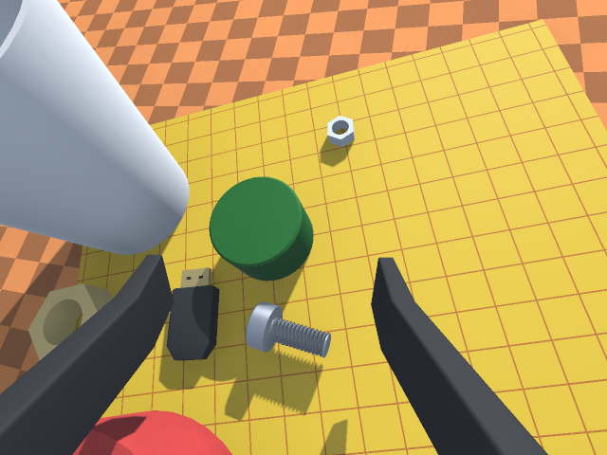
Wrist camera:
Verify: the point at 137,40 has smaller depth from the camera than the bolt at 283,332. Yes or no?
No.

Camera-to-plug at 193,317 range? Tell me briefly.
The camera is 15.8 centimeters from the plug at 193,317.

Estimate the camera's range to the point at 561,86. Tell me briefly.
I'd estimate 16.8 centimeters.

